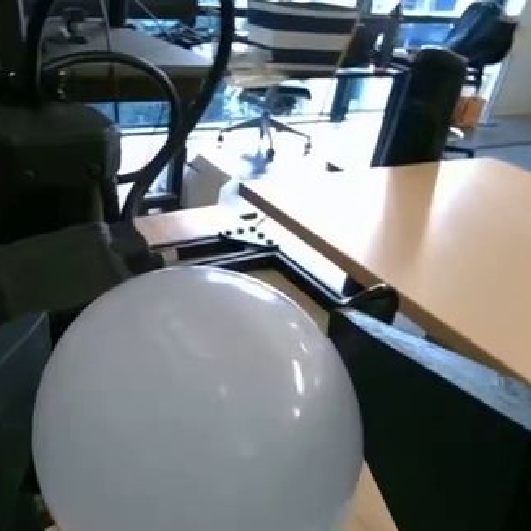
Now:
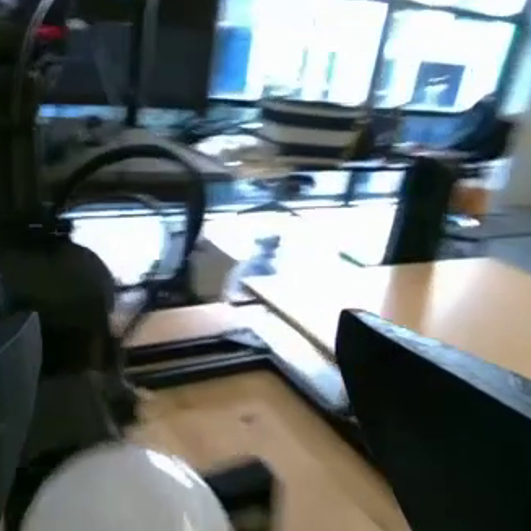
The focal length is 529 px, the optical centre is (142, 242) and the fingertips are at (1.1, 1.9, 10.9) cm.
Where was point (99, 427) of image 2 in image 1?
[115, 279]
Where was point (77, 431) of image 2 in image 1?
[92, 289]
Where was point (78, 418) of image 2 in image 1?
[91, 275]
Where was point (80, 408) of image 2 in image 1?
[92, 266]
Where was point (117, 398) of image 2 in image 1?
[132, 253]
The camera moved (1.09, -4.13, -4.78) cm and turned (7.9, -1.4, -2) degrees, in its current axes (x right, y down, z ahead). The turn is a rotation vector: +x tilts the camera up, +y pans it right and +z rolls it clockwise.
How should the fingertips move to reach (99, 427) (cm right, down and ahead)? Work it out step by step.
Match in image 1: (115, 279)
Lens distortion: small
Without the rotation = (115, 279) rotated by (-7.9, 1.4, 2) degrees = (125, 353)
Shift in y = 353 - 427 = -74 px
Pixels from centre = 353 - 242 = 111 px
Depth = (focal length * move down - pixels from centre * move ahead) / shift = (529 * (-4.13) - 111 * (-4.78)) / (-74) = (-2184.77 - (-530.58)) / (-74) = -1654.19 / (-74) = 22.4 cm
Right of the camera = (x - centre x) * depth / focal length = (99 - 142) * 22.4 / 529 = -1.8 cm
Down from the camera = (y - centre y) * depth / focal length = (427 - 242) * 22.4 / 529 = 7.8 cm
From the fingertips = (right, down, depth) - fingertips = (-1.8, 7.8, 22.4) - (1.1, 1.9, 10.9) = (-2.9, 5.9, 11.5) cm
Is that point where the fingertips would close? no
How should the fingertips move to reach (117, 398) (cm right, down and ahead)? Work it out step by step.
Match in image 1: (132, 253)
Lens distortion: small
Without the rotation = (132, 253) rotated by (-7.9, 1.4, 2) degrees = (143, 326)
Shift in y = 326 - 398 = -72 px
Pixels from centre = 326 - 242 = 84 px
Depth = (focal length * move down - pixels from centre * move ahead) / shift = (529 * (-4.13) - 84 * (-4.78)) / (-72) = (-2184.77 - (-401.52)) / (-72) = -1783.25 / (-72) = 24.8 cm
Right of the camera = (x - centre x) * depth / focal length = (117 - 142) * 24.8 / 529 = -1.2 cm
Down from the camera = (y - centre y) * depth / focal length = (398 - 242) * 24.8 / 529 = 7.3 cm
From the fingertips = (right, down, depth) - fingertips = (-1.2, 7.3, 24.8) - (1.1, 1.9, 10.9) = (-2.3, 5.4, 13.9) cm
Is that point where the fingertips would close? no
